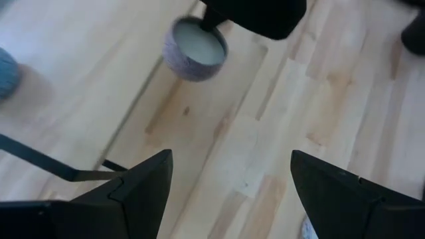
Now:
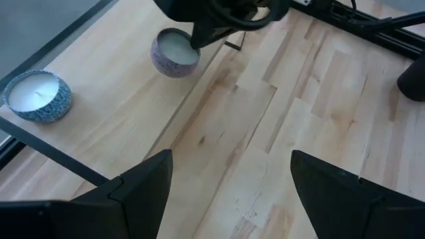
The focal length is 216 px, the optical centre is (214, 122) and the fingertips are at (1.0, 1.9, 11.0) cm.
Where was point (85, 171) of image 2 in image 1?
[44, 160]
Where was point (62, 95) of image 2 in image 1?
[2, 67]
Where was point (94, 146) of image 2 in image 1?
[52, 128]
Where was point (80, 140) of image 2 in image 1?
[34, 122]
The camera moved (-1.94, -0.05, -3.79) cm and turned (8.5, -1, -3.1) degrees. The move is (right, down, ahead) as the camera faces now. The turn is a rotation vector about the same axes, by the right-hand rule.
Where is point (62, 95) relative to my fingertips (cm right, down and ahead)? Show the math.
Match in image 1: (2, 67)
Lens distortion: small
With the camera's turn undone = (2, 67) rotated by (-8.5, 1, 3.1) degrees = (18, 90)
Disparity in x = 18 − 62 = -44 px
Pixels from centre = 18 − 214 = -196 px
Depth = (focal length × move right − pixels from centre × move ahead) ÷ disparity = (216 × (-1.94) − (-196) × (-3.79)) ÷ (-44) = (-419.04 − 742.84) ÷ (-44) = -1161.88 ÷ (-44) = 26.4 cm
Right of the camera ≈ -18.8 cm
Down from the camera ≈ -3.3 cm
From the fingertips = (right, down, depth) − fingertips = (-18.8, -3.3, 26.4) − (1.0, 1.9, 11.0) = (-19.8, -5.2, 15.4) cm
Between the fingers? no
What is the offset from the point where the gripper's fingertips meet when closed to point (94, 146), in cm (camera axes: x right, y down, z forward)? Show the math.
Match in image 1: (52, 128)
Lens distortion: small
With the camera's turn undone = (52, 128) rotated by (-8.5, 1, 3.1) degrees = (55, 151)
Disparity in x = 55 − 94 = -39 px
Pixels from centre = 55 − 214 = -159 px
Depth = (focal length × move right − pixels from centre × move ahead) ÷ disparity = (216 × (-1.94) − (-159) × (-3.79)) ÷ (-39) = (-419.04 − 602.61) ÷ (-39) = -1021.65 ÷ (-39) = 26.2 cm
Right of the camera = (x − centre x) × depth ÷ focal length = (94 − 214) × 26.2 ÷ 216 = -14.6 cm
Down from the camera = (y − centre y) × depth ÷ focal length = (146 − 122) × 26.2 ÷ 216 = 2.9 cm
From the fingertips = (right, down, depth) − fingertips = (-14.6, 2.9, 26.2) − (1.0, 1.9, 11.0) = (-15.6, 1.0, 15.2) cm
Between the fingers? no
